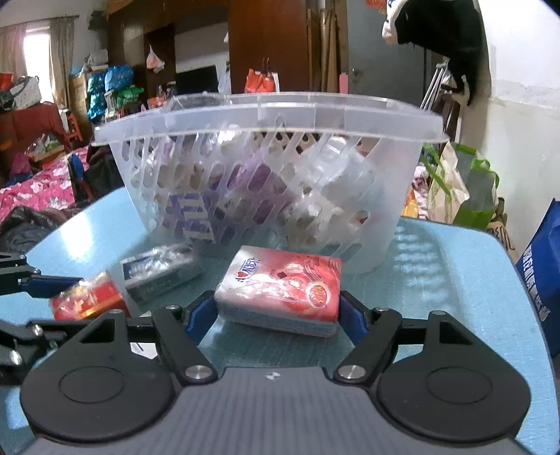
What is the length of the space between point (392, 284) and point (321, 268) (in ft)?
0.283

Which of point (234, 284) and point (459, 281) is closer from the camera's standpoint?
point (234, 284)

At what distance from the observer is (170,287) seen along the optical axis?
18.8cm

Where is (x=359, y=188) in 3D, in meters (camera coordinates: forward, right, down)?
(0.158, 0.052, -0.029)

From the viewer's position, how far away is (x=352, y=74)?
2096 mm

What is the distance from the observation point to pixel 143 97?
2.536 meters

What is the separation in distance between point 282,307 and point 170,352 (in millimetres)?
68

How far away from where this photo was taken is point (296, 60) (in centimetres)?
192.6

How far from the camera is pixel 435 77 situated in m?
1.252

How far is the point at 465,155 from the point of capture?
1.932 ft

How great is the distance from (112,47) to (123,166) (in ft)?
12.404

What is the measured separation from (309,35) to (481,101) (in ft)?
5.341

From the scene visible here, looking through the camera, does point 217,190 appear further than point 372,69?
No

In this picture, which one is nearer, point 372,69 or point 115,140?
point 115,140

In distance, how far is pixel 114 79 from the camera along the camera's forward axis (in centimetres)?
218.0

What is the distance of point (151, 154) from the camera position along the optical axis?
17.8cm

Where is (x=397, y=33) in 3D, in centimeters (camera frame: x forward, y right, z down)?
(79.2, 51.9, -87.0)

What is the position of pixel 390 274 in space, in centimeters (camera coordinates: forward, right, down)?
(19.9, 9.3, 3.3)

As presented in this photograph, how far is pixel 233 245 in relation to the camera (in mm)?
217

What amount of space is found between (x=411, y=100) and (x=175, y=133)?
2635mm

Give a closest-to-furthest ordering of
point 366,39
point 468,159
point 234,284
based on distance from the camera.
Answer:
point 234,284, point 468,159, point 366,39

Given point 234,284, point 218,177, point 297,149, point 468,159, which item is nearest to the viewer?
point 234,284

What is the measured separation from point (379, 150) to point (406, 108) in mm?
119
